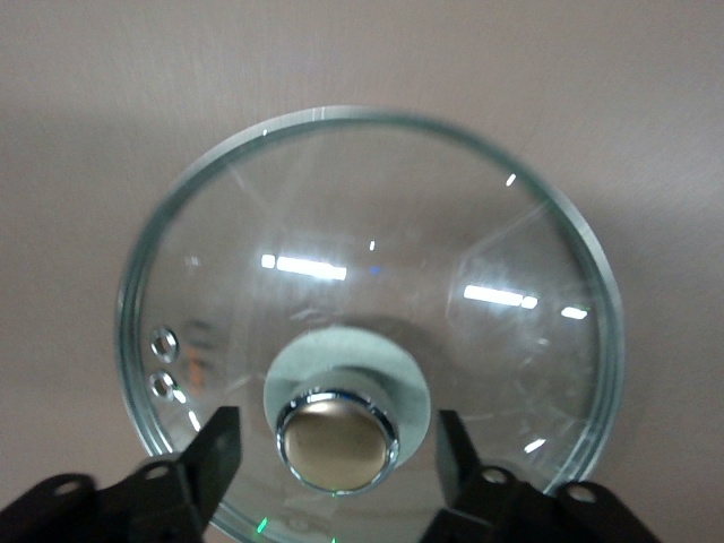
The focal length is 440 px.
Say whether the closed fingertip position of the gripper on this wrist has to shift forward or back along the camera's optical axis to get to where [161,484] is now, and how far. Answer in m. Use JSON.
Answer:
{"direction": "back", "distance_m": 0.059}

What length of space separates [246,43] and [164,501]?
6.96 inches

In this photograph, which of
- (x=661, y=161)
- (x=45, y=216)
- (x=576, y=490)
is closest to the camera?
(x=576, y=490)

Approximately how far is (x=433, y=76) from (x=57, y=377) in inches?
9.60

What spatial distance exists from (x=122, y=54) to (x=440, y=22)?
5.51 inches

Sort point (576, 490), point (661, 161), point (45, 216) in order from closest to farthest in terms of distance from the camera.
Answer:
point (576, 490)
point (661, 161)
point (45, 216)

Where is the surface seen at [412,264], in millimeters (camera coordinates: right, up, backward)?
(22, 6, -203)

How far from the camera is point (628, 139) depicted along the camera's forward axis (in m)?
0.184

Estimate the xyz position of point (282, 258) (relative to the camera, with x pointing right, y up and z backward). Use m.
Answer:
(-0.039, 0.008, -0.207)

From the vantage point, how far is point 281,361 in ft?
0.572

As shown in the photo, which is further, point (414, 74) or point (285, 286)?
point (285, 286)

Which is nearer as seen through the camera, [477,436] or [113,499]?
[113,499]

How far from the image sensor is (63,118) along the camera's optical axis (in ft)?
0.662

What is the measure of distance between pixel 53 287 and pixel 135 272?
1.85 inches

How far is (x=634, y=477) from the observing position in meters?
0.219

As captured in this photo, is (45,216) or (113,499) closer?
(113,499)

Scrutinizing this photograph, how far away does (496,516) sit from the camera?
0.091 meters

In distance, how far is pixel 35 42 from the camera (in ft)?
0.641

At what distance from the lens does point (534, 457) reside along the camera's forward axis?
0.721 feet

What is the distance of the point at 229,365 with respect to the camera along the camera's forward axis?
22.2 cm

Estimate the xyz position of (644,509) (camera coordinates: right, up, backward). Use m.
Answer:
(0.142, -0.119, -0.222)

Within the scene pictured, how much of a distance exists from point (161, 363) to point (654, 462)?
25.4cm

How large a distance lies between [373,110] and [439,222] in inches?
2.23

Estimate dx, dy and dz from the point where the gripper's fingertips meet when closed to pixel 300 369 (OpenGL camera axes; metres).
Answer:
(-0.015, 0.026, -0.007)

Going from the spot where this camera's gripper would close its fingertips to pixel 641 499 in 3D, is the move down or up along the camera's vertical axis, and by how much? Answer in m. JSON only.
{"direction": "down", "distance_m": 0.051}

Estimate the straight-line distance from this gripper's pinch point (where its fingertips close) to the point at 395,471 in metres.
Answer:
0.078

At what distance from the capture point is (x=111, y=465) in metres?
0.243
